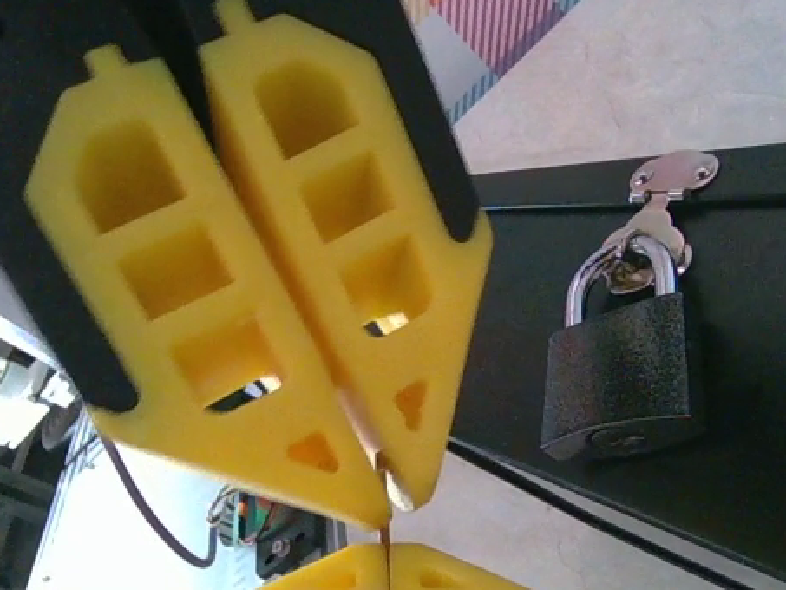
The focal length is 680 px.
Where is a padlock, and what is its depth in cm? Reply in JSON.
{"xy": [623, 393], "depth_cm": 13.1}
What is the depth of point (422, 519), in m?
0.428
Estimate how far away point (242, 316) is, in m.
0.078
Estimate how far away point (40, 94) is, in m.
0.071
